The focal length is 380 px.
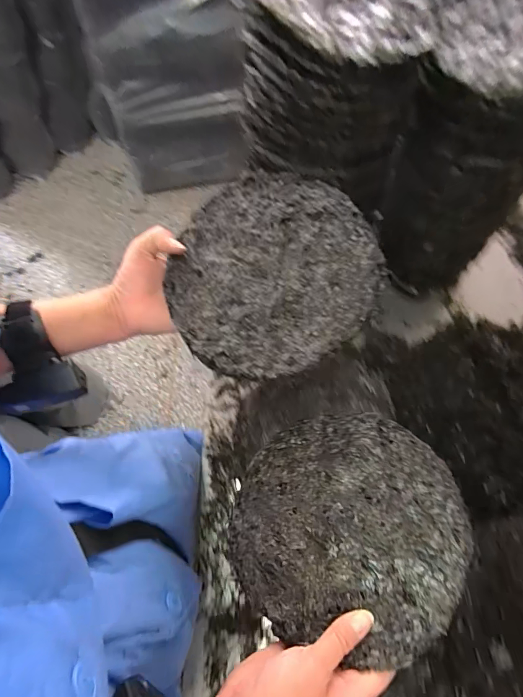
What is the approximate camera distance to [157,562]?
0.34m

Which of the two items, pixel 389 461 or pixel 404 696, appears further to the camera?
pixel 404 696

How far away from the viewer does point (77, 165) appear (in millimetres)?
2271

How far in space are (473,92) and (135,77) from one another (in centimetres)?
165.1

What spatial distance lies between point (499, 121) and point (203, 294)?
0.39 meters

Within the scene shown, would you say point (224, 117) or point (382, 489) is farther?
point (224, 117)

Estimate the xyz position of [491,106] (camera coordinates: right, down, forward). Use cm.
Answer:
(25.3, -26.2, 42.8)

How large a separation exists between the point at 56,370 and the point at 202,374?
1.16 metres

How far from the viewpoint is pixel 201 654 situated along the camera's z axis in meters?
0.47

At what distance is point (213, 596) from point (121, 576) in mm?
263

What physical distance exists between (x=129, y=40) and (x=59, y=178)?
0.93 meters

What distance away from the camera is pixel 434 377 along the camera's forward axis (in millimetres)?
608

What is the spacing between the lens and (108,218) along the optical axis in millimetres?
2099

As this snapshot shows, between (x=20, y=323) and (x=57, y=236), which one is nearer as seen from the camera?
(x=20, y=323)

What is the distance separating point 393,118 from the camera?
449mm

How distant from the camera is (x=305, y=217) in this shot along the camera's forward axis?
36.9 cm

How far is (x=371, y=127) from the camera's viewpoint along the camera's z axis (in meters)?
0.45

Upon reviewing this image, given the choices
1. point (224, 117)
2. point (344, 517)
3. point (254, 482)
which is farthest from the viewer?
point (224, 117)

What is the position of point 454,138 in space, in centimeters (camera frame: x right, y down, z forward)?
(23.5, -25.0, 47.1)

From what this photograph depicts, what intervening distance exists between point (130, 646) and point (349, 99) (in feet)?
1.77

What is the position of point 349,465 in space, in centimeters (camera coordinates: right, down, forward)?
(8.2, 11.0, 33.4)

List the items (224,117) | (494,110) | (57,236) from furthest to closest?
(57,236) → (224,117) → (494,110)

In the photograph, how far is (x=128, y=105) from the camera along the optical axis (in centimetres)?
177.7
